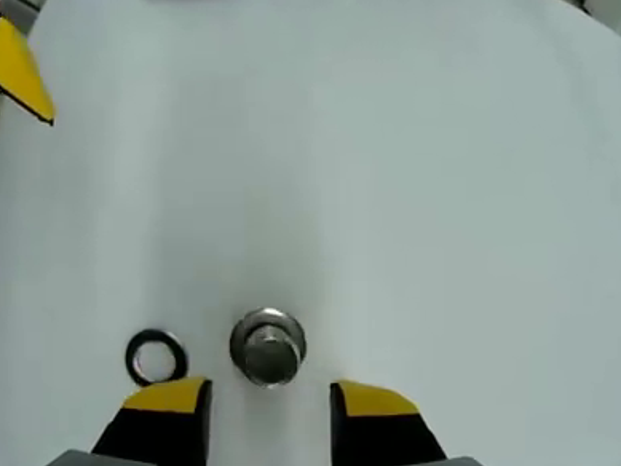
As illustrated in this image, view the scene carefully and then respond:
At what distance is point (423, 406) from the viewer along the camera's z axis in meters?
0.169

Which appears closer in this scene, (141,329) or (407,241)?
(141,329)

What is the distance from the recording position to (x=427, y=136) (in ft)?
0.681

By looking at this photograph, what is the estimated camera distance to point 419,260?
18.7 centimetres

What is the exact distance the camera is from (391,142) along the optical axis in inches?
7.98

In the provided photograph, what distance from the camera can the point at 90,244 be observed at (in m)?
0.165

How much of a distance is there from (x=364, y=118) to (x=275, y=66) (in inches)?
2.71

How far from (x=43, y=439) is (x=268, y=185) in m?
0.216

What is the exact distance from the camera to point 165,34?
0.673 feet

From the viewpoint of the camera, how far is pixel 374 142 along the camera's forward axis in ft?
0.659

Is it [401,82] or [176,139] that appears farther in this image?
[401,82]

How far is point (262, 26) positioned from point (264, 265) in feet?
0.572

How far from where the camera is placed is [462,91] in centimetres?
22.2

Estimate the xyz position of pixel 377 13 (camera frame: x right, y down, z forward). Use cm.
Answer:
(6.2, -17.8, 23.2)

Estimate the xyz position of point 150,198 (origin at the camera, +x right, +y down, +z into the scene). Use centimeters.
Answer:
(-9.0, -2.0, 17.6)

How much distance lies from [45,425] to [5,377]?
0.043m

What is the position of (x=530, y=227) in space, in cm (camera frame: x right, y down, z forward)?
(15.8, -0.4, 20.4)

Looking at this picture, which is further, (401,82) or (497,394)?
(401,82)

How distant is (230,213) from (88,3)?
258 mm

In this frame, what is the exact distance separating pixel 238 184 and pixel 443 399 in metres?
0.172

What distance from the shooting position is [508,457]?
6.54 inches
